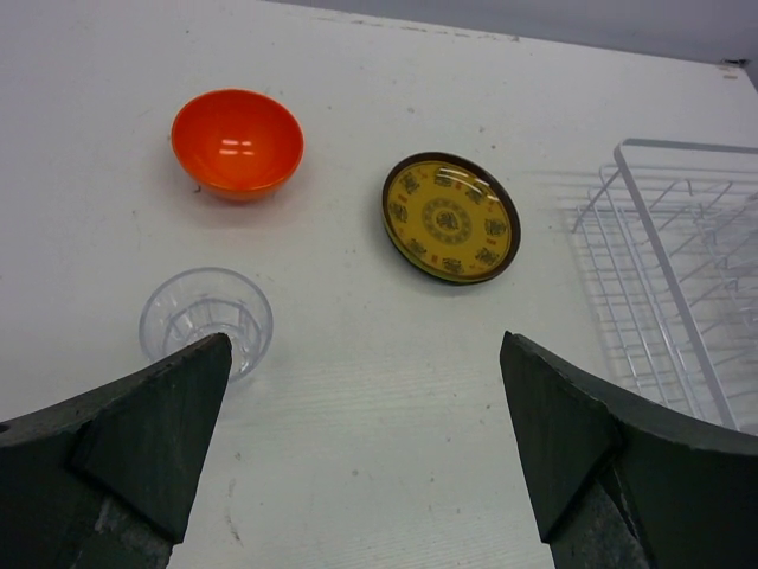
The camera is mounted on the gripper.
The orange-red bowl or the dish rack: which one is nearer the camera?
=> the orange-red bowl
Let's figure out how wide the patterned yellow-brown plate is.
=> 15.1cm
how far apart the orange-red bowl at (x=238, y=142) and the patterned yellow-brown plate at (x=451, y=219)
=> 22.2cm
